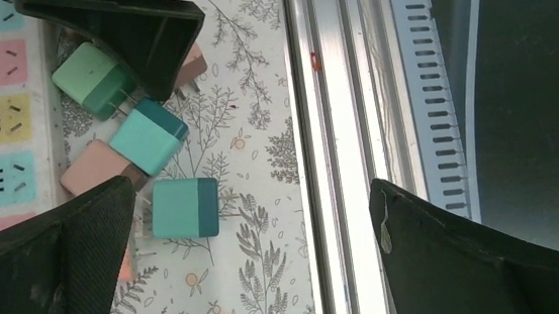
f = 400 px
**Question:** Do your fingertips sit left of the socket near (x=4, y=115)? Answer in JSON.
**Answer:** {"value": false}

**Question:** Is the socket near (x=4, y=115) down or up from the teal cube plug near (x=184, y=203) as it appears in the image? Answer in JSON.
**Answer:** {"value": "up"}

**Question:** To end up at the socket near (x=4, y=115), should the teal cube plug near (x=184, y=203) be nudged left or right? Answer in JSON.
**Answer:** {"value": "left"}

